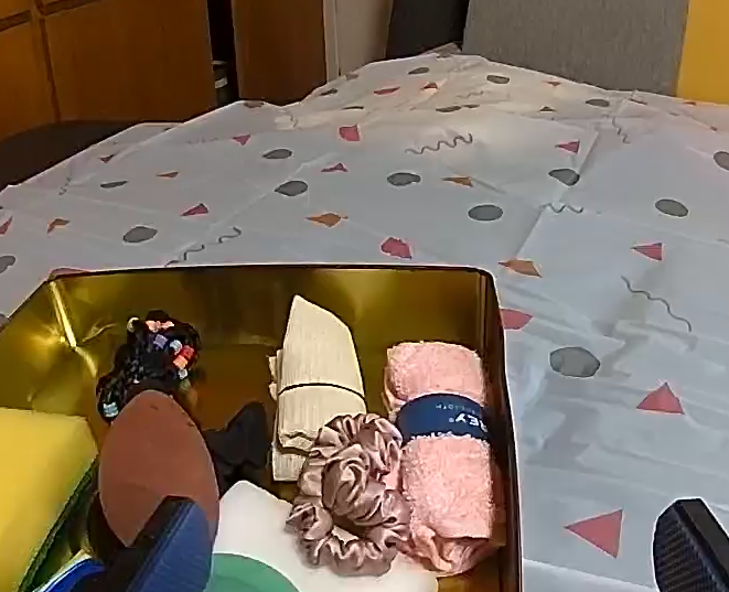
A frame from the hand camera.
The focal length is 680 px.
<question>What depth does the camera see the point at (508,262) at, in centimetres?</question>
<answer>It's 46.8 centimetres away.</answer>
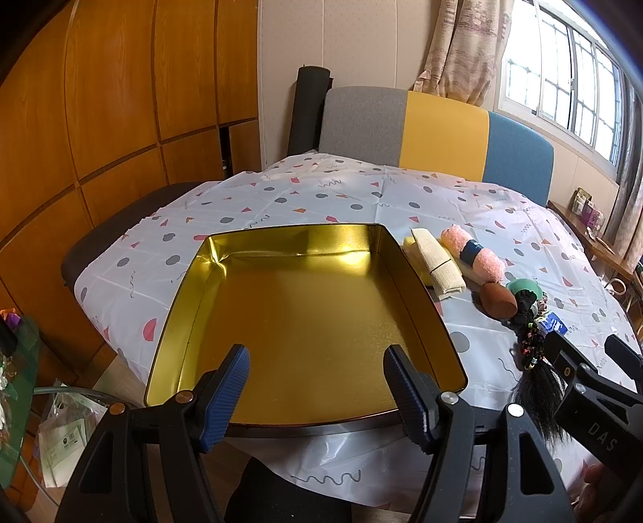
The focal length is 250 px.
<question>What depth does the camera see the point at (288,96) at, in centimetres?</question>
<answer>It's 115.4 centimetres away.</answer>
